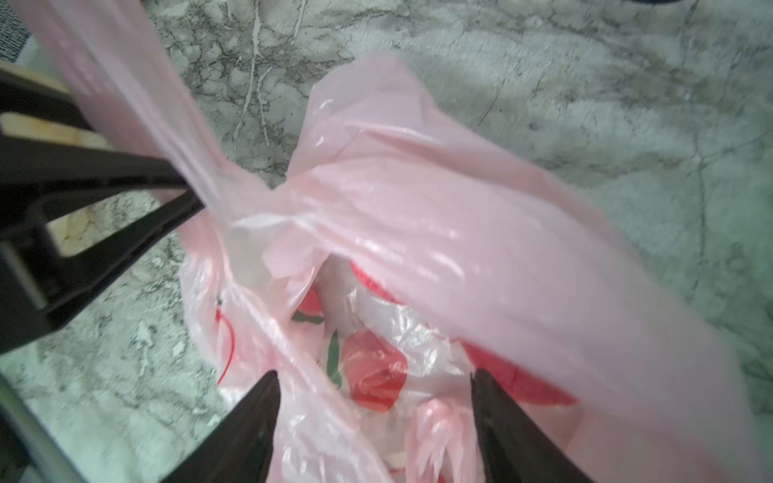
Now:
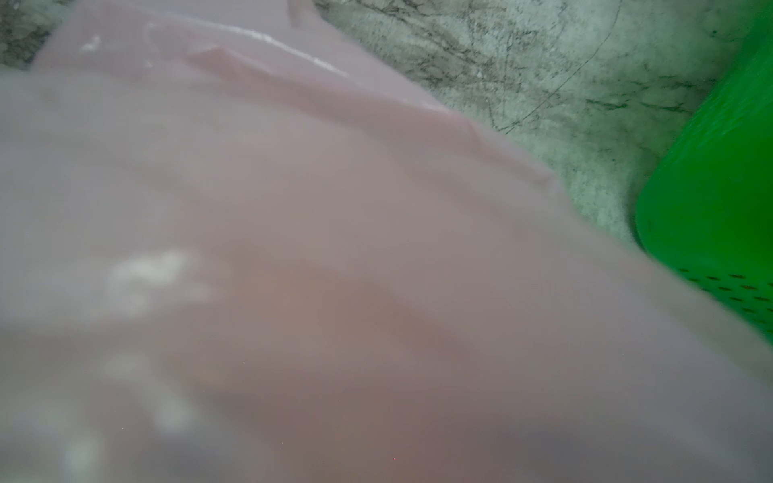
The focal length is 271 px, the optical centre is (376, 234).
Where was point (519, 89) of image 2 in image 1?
[741, 114]
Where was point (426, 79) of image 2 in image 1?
[620, 99]
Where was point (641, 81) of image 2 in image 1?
out of view
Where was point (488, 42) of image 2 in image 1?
[706, 60]
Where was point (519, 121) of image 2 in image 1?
[735, 148]
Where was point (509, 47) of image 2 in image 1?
[733, 66]
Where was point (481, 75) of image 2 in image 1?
[689, 97]
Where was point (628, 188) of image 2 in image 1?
out of view
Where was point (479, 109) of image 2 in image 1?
[680, 132]
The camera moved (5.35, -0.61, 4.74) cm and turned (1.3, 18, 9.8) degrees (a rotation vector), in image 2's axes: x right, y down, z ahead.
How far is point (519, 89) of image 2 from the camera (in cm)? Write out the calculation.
Match in image 1: (741, 114)
Lens distortion: small, but non-square pixels can throw off triangulation
Estimated depth ≈ 19.1 cm
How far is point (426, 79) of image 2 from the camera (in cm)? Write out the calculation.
Match in image 1: (620, 99)
Lens distortion: small, but non-square pixels can throw off triangulation
Estimated depth ≈ 18.8 cm
